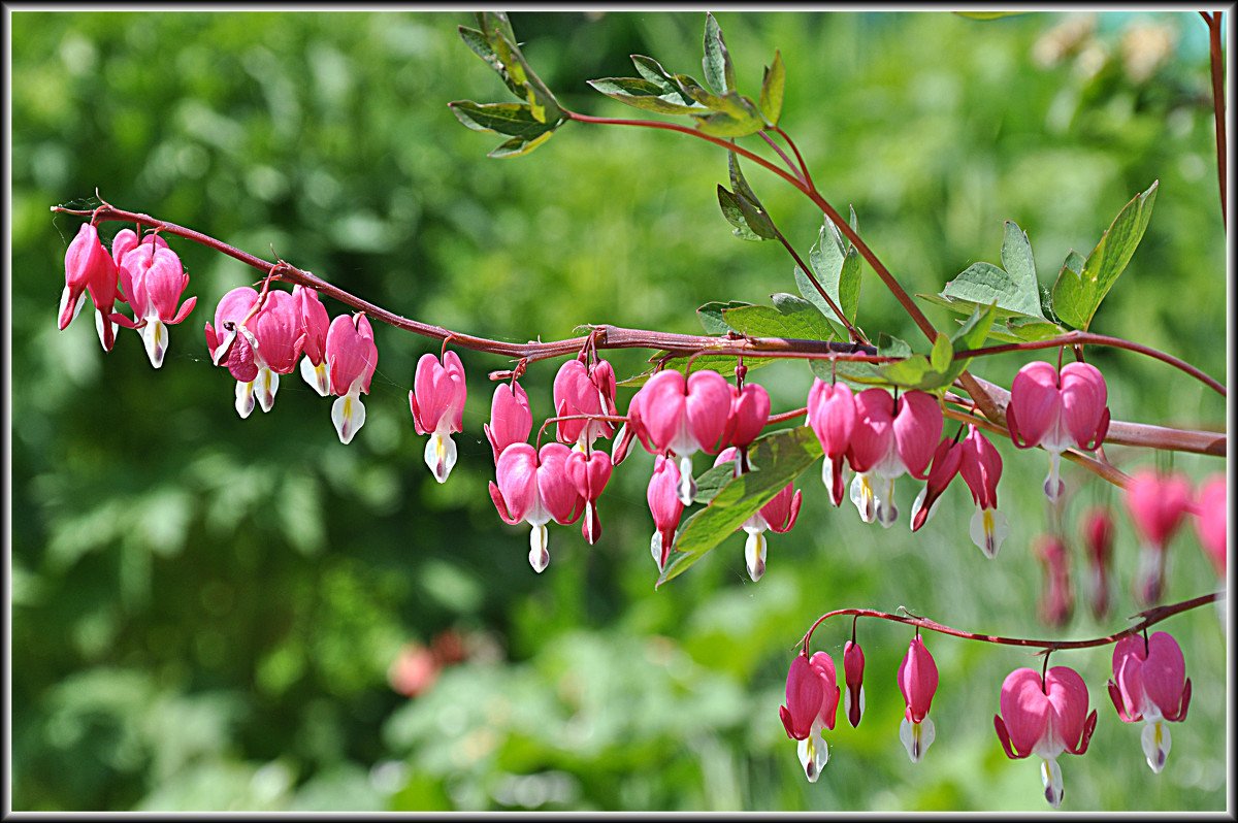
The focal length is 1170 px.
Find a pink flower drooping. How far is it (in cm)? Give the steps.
Pixel: (1045, 720)
Endpoints: (1039, 672), (1054, 807)
Size in pixels = sqrt((1054 - 1039)^2 + (807 - 672)^2) = 136 px
Actual size ≈ 2.7 cm
Depth = focal length * actual size / size in pixels = 1170 * 2.7 / 136 = 23.2 cm
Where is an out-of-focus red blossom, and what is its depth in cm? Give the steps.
Pixel: (1155, 525)
Endpoints: (1146, 605), (1160, 472)
Size in pixels = sqrt((1160 - 1146)^2 + (605 - 472)^2) = 134 px
Actual size ≈ 2.9 cm
Depth = focal length * actual size / size in pixels = 1170 * 2.9 / 134 = 25.3 cm
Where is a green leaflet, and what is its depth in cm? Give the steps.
Pixel: (743, 495)
Endpoints: (655, 584), (811, 429)
Size in pixels = sqrt((811 - 655)^2 + (584 - 429)^2) = 220 px
Actual size ≈ 3.9 cm
Depth = focal length * actual size / size in pixels = 1170 * 3.9 / 220 = 20.7 cm
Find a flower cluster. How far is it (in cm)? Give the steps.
Pixel: (1020, 704)
Endpoints: (779, 708), (1187, 700)
Size in pixels = sqrt((1187 - 779)^2 + (708 - 700)^2) = 408 px
Actual size ≈ 8.0 cm
Depth = focal length * actual size / size in pixels = 1170 * 8.0 / 408 = 22.9 cm
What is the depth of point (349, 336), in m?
0.23
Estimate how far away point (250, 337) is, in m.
0.22
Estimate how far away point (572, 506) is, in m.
0.23
